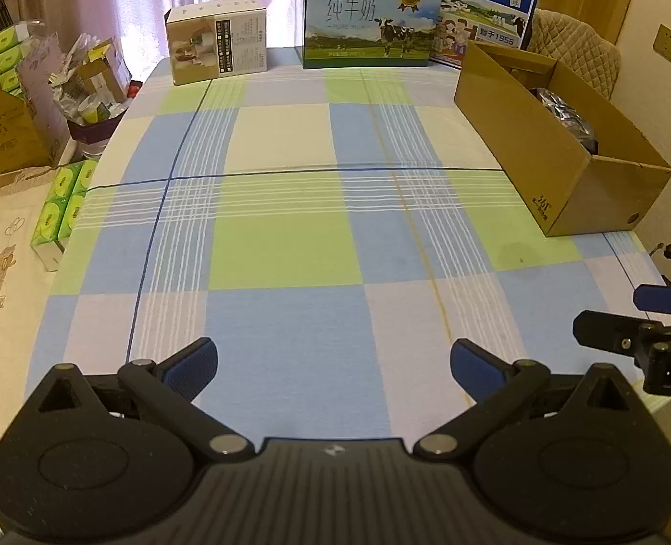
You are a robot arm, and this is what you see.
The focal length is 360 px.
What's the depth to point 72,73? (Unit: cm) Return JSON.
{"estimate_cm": 76.7}
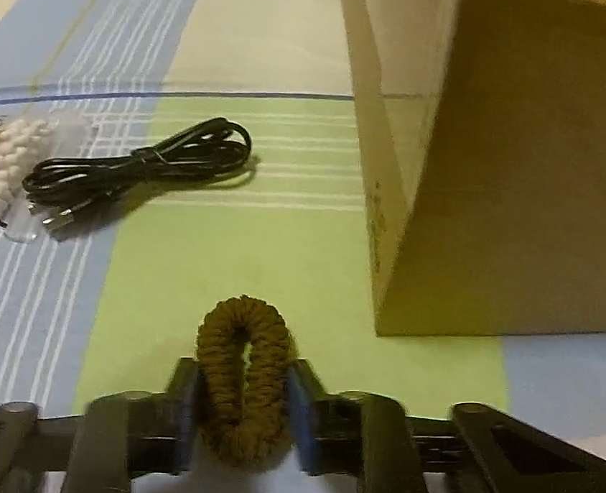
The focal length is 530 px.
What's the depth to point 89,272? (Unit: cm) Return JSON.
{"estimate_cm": 19.6}
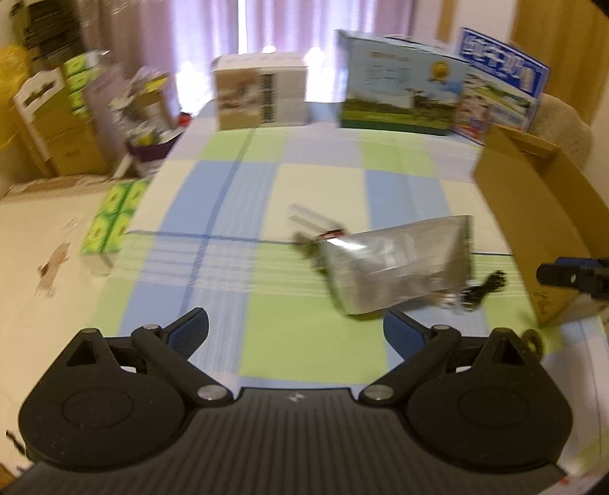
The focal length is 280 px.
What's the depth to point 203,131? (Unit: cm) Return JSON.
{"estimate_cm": 53.5}
